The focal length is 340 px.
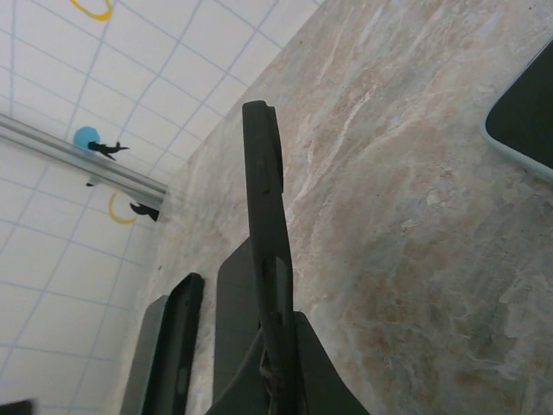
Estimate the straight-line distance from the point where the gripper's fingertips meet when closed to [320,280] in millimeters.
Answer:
98

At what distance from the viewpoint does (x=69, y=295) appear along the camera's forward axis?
0.555 m

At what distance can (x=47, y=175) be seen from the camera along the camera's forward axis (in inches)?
23.91

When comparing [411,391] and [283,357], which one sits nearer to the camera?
[283,357]

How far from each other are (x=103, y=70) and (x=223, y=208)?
11.97 inches

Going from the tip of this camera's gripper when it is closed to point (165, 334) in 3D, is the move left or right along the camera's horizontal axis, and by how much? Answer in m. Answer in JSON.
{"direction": "left", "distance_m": 0.118}

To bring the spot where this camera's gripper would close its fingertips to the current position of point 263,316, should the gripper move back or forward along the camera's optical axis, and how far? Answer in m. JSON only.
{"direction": "back", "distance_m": 0.017}

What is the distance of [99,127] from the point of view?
22.96 inches

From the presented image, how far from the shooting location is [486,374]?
107 millimetres

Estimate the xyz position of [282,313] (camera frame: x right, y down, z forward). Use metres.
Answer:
(0.001, 0.024, 0.078)

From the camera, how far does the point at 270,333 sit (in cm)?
7.5

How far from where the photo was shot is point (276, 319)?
77mm

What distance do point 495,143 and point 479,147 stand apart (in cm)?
2.1

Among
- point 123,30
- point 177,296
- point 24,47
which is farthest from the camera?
point 24,47

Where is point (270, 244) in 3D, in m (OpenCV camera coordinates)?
(-0.002, 0.009, 0.086)

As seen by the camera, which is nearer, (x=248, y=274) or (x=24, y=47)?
(x=248, y=274)

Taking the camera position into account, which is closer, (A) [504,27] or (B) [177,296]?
(A) [504,27]

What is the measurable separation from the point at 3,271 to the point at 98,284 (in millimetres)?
136

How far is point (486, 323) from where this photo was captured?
0.113 metres

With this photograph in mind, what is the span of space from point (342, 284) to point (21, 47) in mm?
551

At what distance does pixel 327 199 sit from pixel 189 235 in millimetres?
258

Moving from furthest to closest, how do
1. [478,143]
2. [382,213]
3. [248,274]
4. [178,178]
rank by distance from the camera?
[178,178] → [248,274] → [382,213] → [478,143]

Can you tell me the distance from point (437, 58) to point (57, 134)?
65.0 centimetres

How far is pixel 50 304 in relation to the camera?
1.756 ft

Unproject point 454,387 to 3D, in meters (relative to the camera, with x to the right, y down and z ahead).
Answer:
(0.059, 0.061, 0.113)

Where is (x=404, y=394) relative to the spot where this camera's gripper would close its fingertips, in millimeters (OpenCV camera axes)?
(45, 35, 31)

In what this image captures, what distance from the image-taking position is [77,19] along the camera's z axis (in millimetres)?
423
